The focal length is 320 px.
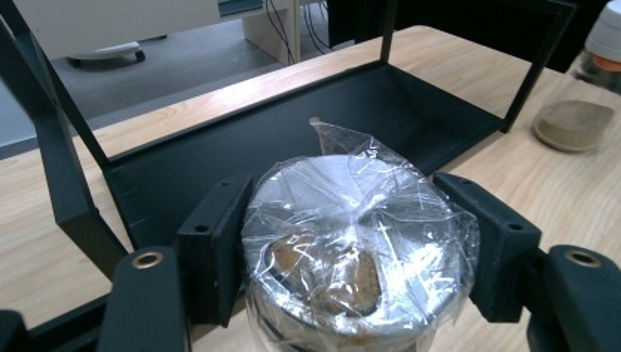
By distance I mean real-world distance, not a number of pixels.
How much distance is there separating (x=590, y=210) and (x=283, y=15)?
1.708 m

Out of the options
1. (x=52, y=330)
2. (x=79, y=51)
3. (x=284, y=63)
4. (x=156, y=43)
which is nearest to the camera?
(x=52, y=330)

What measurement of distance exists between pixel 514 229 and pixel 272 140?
311 millimetres

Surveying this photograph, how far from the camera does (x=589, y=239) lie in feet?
0.951

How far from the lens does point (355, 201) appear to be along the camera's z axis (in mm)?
78

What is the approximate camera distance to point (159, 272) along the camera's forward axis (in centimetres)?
6.0

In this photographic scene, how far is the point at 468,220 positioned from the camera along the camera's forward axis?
0.077m

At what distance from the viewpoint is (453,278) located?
6.6cm

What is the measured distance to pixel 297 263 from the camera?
67mm

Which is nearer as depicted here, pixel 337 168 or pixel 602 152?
pixel 337 168

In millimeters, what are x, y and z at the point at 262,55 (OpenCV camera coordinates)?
(-316, -788, 2112)

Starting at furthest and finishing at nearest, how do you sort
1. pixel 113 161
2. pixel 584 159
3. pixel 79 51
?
pixel 79 51 → pixel 584 159 → pixel 113 161

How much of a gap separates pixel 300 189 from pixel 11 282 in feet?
0.963

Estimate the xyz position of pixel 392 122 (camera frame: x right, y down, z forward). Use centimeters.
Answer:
(10.1, -6.6, 39.8)

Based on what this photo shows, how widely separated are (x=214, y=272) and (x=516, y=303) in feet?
0.221

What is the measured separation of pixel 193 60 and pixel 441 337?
7.172ft

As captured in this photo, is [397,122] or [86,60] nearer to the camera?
[397,122]

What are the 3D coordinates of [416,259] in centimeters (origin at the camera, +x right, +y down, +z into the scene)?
(2.2, 1.7, 6.8)

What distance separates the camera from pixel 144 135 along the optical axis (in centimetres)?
38.2

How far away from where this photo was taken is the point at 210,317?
7.1 centimetres

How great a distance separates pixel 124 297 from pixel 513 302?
80mm

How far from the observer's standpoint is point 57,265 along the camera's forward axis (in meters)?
0.258

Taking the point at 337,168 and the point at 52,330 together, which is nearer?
the point at 52,330
